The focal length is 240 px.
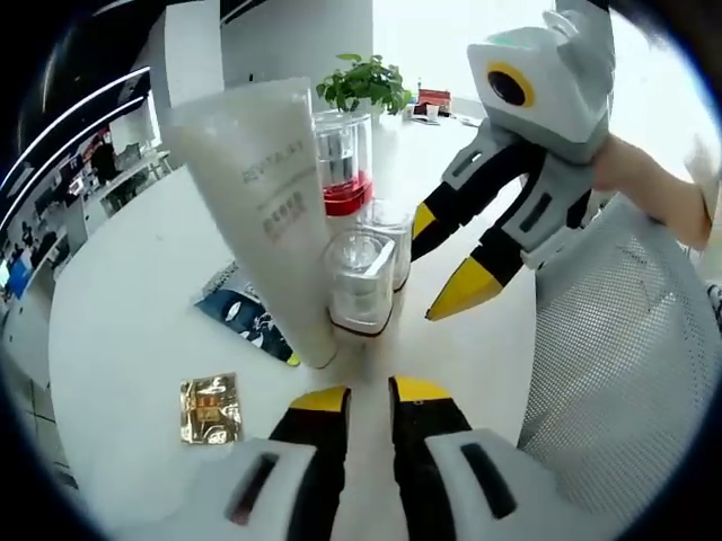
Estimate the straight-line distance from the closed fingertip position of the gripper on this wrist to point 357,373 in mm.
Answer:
61

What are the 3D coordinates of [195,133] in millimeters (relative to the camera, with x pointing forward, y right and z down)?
(40, -42, -34)

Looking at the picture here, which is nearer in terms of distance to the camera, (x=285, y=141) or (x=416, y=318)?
(x=285, y=141)

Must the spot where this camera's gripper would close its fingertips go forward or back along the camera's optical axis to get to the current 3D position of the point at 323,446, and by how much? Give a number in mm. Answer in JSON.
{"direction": "back", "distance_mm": 63}

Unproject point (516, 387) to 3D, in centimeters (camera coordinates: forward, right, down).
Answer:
(15.5, 12.8, 10.0)

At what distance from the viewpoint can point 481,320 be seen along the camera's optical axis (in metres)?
0.206

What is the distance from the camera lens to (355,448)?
13.4 centimetres

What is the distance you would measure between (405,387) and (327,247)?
0.227 ft

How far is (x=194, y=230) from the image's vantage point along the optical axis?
1.088 feet

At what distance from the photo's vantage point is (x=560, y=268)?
20.9 centimetres

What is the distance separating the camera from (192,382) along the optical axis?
15.7cm

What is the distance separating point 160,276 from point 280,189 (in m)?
0.329

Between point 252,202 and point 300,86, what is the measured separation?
5.0 centimetres

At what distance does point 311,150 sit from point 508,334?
8.68 inches

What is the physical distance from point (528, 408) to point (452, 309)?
5.36 inches

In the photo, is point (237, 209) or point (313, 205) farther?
point (313, 205)

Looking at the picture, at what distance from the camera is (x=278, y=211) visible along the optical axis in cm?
7.4

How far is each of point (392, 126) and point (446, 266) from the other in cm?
80.0

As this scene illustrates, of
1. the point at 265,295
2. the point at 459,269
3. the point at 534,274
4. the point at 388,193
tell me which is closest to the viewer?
the point at 265,295

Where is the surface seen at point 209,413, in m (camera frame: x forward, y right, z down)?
(0.140, -0.131, 0.119)

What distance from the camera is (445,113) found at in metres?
1.216

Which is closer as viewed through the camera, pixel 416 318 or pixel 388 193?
pixel 416 318

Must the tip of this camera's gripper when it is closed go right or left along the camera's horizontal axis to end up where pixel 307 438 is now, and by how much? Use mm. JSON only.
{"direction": "left", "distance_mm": 17}

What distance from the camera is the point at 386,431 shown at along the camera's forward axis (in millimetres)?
143

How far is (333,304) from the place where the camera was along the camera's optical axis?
109 mm

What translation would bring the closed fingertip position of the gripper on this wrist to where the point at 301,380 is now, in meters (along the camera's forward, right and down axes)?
(0.046, -0.049, 0.038)

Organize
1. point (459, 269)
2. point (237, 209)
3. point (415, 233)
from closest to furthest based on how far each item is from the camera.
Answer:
point (237, 209) < point (459, 269) < point (415, 233)
